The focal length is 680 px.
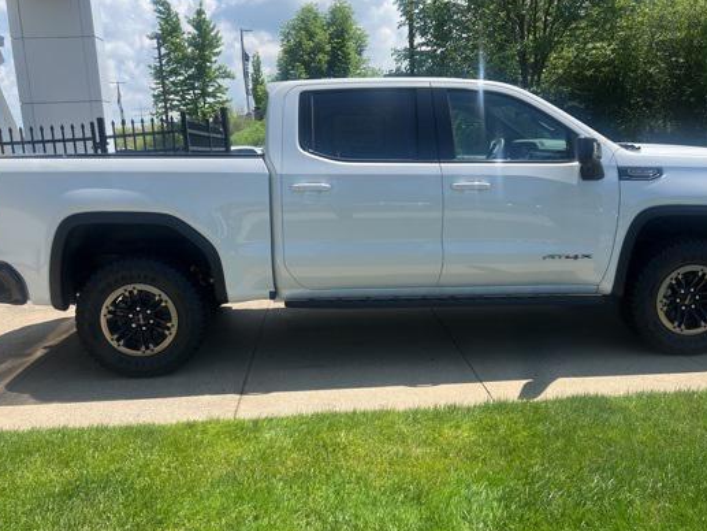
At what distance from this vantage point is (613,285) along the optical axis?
5021mm

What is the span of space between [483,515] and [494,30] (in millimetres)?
15764

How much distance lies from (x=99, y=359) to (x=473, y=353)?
279cm

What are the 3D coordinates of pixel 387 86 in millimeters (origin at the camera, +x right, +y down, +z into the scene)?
(251, -1307, 4976)

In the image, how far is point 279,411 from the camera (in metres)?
4.32

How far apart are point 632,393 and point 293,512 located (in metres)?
2.46

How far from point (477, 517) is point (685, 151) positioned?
3.48 meters

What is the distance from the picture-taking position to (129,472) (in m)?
3.40

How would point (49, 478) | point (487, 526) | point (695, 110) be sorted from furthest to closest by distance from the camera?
point (695, 110), point (49, 478), point (487, 526)

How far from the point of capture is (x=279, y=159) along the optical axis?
4778 mm

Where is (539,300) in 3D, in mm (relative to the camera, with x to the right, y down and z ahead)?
(1378, 258, 5012)

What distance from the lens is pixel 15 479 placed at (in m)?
3.39

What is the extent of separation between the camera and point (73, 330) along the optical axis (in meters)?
6.36

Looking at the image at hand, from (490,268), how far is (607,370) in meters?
1.12

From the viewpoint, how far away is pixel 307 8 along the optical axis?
4773 centimetres

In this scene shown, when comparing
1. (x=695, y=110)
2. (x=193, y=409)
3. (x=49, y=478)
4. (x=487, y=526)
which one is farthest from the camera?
(x=695, y=110)

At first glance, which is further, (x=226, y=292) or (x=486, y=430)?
(x=226, y=292)

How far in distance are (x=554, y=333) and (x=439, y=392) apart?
68.7 inches

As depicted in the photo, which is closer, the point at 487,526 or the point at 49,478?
the point at 487,526

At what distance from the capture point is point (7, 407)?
15.1 ft

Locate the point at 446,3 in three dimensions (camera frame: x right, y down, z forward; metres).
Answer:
(2.33, -6.56, 16.98)

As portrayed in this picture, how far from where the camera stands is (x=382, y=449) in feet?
11.7
